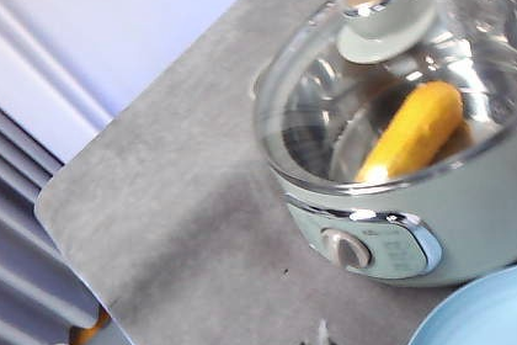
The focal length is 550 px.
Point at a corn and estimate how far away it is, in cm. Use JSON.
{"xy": [427, 118], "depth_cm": 43.5}
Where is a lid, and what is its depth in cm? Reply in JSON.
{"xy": [485, 26], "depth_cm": 44.9}
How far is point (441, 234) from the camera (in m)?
0.360
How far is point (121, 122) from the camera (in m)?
0.828
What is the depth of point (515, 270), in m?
0.388
